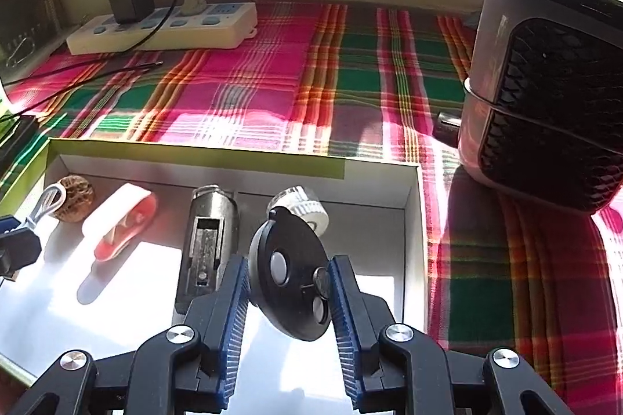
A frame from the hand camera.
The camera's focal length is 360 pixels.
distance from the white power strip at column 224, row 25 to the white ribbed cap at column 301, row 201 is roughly 24.4 cm
